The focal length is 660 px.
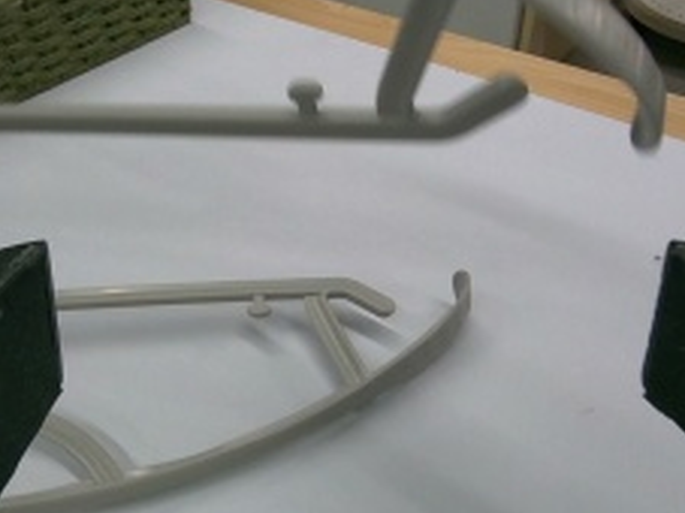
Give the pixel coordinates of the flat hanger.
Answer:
(182, 294)

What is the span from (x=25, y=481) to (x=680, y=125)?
17.55 inches

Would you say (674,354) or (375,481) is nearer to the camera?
(674,354)

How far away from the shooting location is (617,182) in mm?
381

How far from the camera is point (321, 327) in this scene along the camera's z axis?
0.284m

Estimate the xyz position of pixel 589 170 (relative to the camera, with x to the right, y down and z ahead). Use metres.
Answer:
(0.143, -0.050, 0.391)

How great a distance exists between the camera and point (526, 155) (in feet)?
1.317

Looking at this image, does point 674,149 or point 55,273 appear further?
point 674,149

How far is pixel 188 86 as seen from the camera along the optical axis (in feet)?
1.543

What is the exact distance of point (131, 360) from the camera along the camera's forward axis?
0.940ft

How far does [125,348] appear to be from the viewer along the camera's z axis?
0.291 meters

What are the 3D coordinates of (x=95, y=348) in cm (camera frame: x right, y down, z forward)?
(-11.2, 4.2, 29.1)

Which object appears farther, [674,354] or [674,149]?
[674,149]

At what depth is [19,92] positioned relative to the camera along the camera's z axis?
1.483 feet

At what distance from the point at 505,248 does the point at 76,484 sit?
0.225 metres

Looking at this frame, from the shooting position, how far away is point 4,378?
75mm

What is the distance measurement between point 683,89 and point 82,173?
1.611m

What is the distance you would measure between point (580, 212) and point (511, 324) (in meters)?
0.095

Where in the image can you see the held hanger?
[107, 119]
